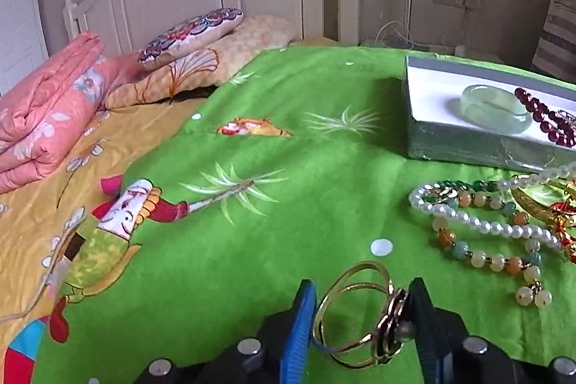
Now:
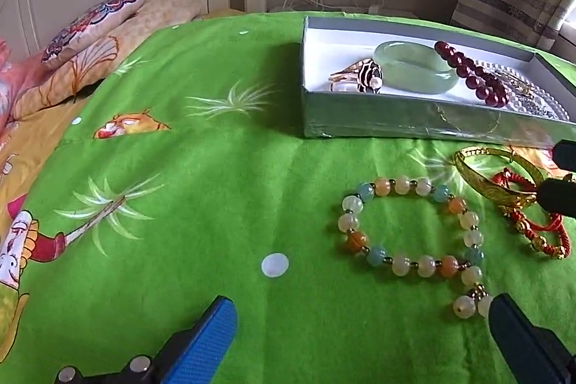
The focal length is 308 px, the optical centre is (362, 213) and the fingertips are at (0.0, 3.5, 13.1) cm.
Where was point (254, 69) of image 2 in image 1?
[362, 97]
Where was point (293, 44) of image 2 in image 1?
[394, 79]
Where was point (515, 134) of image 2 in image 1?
out of view
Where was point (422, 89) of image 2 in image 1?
[501, 128]
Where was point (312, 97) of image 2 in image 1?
[418, 126]
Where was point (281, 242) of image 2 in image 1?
[386, 231]
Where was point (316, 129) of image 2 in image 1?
[418, 152]
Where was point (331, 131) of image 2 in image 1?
[431, 154]
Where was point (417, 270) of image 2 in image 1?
[490, 265]
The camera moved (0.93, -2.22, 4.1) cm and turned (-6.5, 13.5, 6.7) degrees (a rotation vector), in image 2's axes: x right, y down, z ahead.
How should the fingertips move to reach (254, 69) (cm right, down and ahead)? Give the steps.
Same point in image 1: (362, 97)
Lens distortion: too large to triangulate
Estimated depth ≈ 23.6 cm
Right of the camera ≈ -9.5 cm
Down from the camera ≈ -12.6 cm
From the fingertips = (right, down, depth) - fingertips = (-9.5, -12.6, 23.6) - (0.0, 3.5, 13.1) = (-9.5, -16.1, 10.5) cm
Between the fingers? no
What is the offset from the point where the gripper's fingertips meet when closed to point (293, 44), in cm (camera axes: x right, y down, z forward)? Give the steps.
Same point in image 1: (394, 79)
Lens distortion: too large to triangulate
Estimated depth ≈ 27.8 cm
Right of the camera ≈ -7.1 cm
Down from the camera ≈ -17.4 cm
From the fingertips = (right, down, depth) - fingertips = (-7.1, -17.4, 27.8) - (0.0, 3.5, 13.1) = (-7.1, -20.9, 14.7) cm
Between the fingers? no
